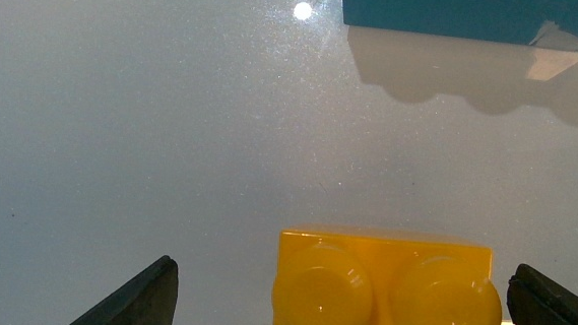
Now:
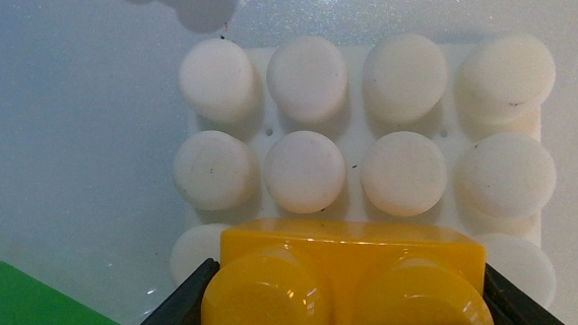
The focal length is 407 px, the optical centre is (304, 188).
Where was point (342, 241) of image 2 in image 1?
moved
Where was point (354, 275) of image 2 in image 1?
moved
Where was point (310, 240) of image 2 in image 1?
moved
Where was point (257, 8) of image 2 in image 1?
out of view
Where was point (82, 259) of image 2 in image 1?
out of view
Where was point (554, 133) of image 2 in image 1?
out of view
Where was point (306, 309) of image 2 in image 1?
moved
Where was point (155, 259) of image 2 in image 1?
out of view
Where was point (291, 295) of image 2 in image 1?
moved
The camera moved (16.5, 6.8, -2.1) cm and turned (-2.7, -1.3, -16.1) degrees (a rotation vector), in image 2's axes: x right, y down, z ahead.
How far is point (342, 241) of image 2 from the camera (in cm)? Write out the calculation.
Match in image 1: it moved, so can't triangulate
Depth by eye ≈ 8.6 cm
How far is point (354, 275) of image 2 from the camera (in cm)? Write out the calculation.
Match in image 1: it moved, so can't triangulate
Depth by eye ≈ 8.6 cm
